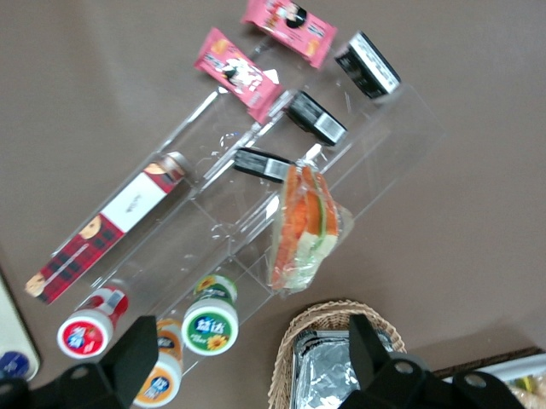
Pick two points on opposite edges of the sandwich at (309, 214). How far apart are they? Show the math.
Physical size ≈ 14.3 cm
Endpoints: (294, 291), (318, 172)
Apparent size = √((318 - 294)² + (291 - 172)²) = 121 px
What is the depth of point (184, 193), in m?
0.52
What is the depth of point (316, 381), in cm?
50.5
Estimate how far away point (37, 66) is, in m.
0.47
